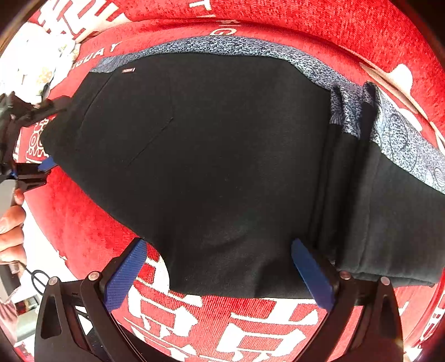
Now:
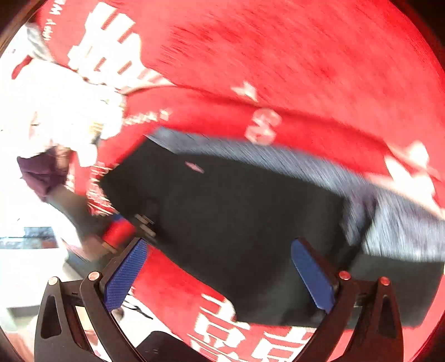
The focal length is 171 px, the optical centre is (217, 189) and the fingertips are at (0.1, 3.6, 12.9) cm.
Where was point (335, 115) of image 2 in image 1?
[302, 18]
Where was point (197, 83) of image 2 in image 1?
[152, 7]
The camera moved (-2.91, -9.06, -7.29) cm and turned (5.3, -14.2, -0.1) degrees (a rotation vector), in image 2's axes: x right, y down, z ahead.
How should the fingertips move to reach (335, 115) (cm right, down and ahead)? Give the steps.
Match in image 1: (302, 18)
Lens distortion: too large to triangulate
Depth by eye ≈ 15.4 cm
Right of the camera ≈ 14.0 cm
Down from the camera ≈ -8.8 cm
From the fingertips = (right, down, depth) − fingertips = (14.0, -8.8, 15.4) − (0.1, 3.6, 12.9) = (13.9, -12.4, 2.5) cm
Between the fingers? no
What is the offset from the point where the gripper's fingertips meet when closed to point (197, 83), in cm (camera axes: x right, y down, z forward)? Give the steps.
Match in image 1: (152, 7)
Lens distortion: too large to triangulate
Depth by eye ≈ 25.1 cm
Right of the camera ≈ -3.6 cm
Down from the camera ≈ -18.4 cm
From the fingertips = (right, down, depth) − fingertips = (-3.6, -18.4, 25.1) − (0.1, 3.6, 12.9) = (-3.7, -22.0, 12.2) cm
Between the fingers? no
